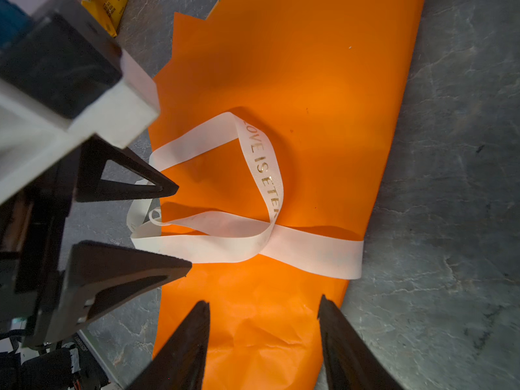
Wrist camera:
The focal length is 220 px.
Lining my fingers up with the cream ribbon at (252, 236) takes a sideways move of 0.7 centimeters left.
In the gripper's forward direction, the gap from the tips to the cream ribbon at (252, 236) measures 8.9 centimeters.
